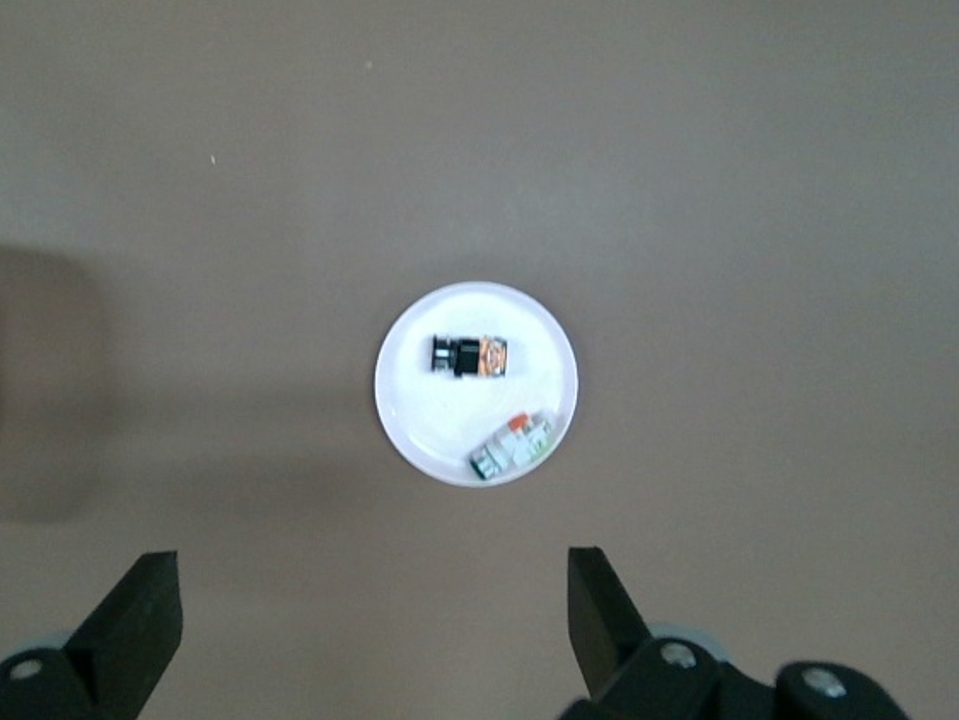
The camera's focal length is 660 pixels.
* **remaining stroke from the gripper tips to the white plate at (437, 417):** 0.441 meters
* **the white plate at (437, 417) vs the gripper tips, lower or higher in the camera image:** Higher
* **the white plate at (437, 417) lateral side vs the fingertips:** Right
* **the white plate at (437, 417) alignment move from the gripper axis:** Right by 0.034 meters; down by 0.080 meters
